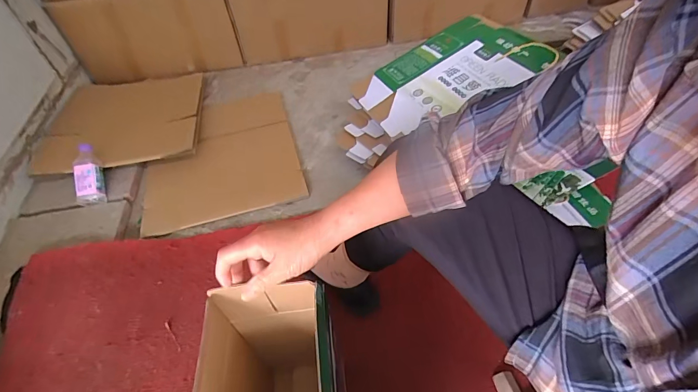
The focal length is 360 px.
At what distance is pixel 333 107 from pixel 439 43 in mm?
399

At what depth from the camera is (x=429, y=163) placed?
0.361 meters

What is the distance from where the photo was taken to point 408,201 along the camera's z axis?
382 millimetres

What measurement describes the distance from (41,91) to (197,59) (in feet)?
1.693

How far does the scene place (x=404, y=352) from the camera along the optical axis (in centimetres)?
70.2

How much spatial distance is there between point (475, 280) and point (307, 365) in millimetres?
390

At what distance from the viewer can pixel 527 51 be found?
0.933 metres

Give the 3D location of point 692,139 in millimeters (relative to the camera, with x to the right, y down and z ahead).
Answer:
(198, -32, 208)

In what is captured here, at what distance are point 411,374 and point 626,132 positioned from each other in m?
0.594

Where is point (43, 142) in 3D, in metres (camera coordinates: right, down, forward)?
(-0.942, -0.166, 1.113)

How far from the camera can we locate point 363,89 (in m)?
1.317

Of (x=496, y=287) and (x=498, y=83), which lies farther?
(x=498, y=83)

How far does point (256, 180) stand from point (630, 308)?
43.38 inches

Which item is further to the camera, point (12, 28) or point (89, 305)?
point (12, 28)

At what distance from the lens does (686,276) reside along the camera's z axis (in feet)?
0.706

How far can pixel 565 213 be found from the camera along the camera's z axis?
87.5cm

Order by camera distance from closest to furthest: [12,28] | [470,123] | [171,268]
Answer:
[470,123], [171,268], [12,28]

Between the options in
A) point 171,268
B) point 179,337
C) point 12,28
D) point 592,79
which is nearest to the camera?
point 592,79

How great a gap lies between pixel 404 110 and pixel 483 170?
0.625 metres

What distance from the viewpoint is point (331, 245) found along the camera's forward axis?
0.389m

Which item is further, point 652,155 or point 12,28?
point 12,28

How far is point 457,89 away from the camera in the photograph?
3.100 feet

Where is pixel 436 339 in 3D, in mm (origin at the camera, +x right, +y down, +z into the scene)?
(172, 283, 711)
